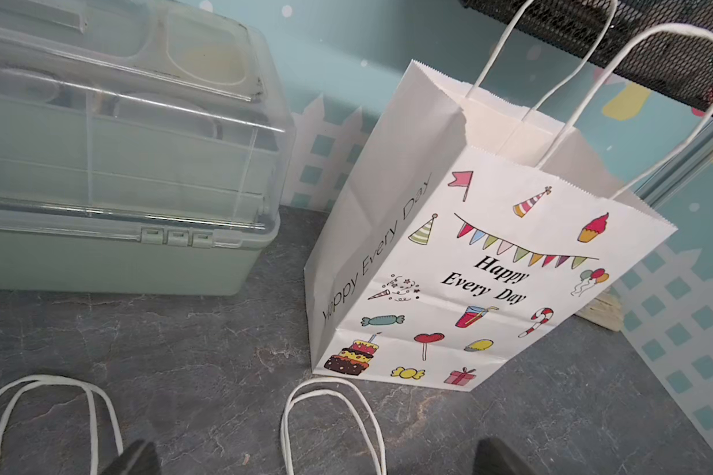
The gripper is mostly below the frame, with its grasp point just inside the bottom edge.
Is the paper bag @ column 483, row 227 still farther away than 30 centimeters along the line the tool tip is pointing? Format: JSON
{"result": false}

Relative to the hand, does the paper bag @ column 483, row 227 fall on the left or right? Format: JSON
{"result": "right"}

